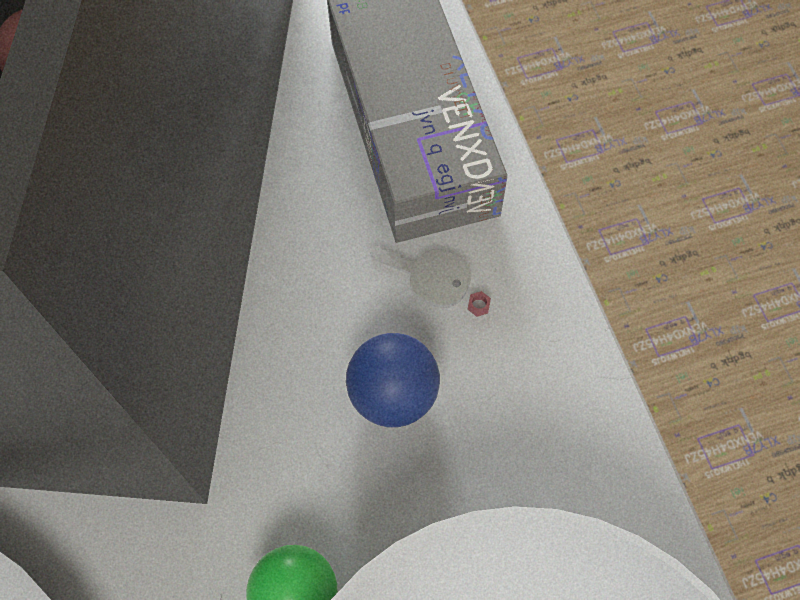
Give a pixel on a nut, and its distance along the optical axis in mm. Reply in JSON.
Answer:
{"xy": [479, 297], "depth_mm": 436}

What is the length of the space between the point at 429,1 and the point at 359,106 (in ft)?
0.213

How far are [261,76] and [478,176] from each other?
11.5 centimetres

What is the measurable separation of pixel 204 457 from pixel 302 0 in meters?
0.260

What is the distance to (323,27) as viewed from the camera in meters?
0.506

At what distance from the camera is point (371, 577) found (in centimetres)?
32.9

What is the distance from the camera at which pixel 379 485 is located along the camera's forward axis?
0.403 m

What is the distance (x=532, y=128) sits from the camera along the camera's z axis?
4.571ft

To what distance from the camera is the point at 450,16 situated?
1.668ft

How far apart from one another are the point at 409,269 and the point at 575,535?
153mm

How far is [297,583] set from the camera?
35.2 centimetres

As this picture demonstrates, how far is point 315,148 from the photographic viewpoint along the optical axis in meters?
0.474

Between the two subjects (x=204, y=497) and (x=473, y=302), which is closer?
(x=204, y=497)

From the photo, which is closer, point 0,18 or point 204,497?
point 204,497

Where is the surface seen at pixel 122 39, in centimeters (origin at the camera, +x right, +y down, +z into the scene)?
(-7.6, -7.2, 26.1)

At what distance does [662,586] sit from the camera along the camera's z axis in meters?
0.337

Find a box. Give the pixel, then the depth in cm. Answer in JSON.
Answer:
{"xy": [417, 115], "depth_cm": 43.6}

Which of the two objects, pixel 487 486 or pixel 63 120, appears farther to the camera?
pixel 487 486

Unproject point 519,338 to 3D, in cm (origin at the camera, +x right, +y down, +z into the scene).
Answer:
(5.4, 1.7, 43.0)
